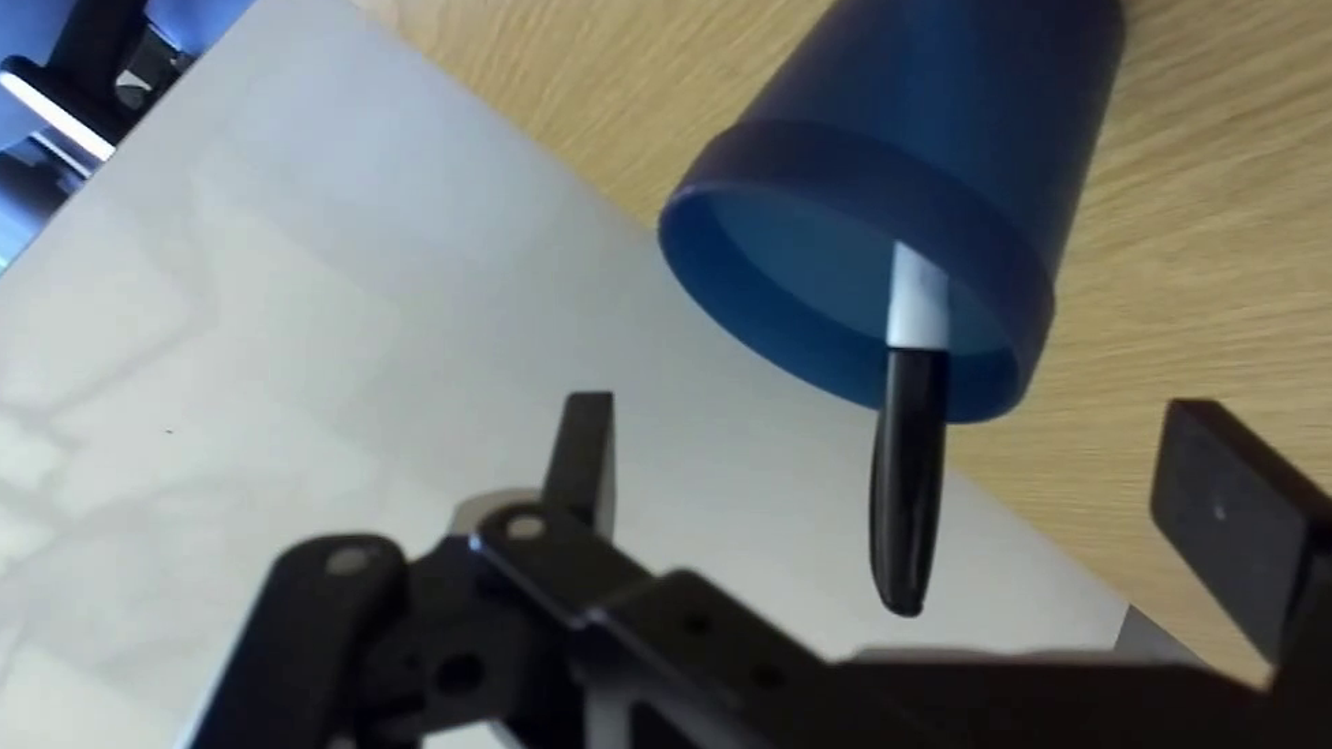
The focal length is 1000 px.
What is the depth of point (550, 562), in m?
0.109
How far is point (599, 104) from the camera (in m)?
0.338
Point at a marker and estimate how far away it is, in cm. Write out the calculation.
Position in the image: (915, 401)
Endpoints: (876, 428), (945, 433)
Size in the image = sqrt((945 - 876)^2 + (433 - 428)^2) = 69 px
True size: about 1.3 cm
Distance from the camera = focal length * true size / size in the image = 1000 * 1.3 / 69 = 18.8 cm
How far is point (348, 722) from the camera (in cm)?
8.7
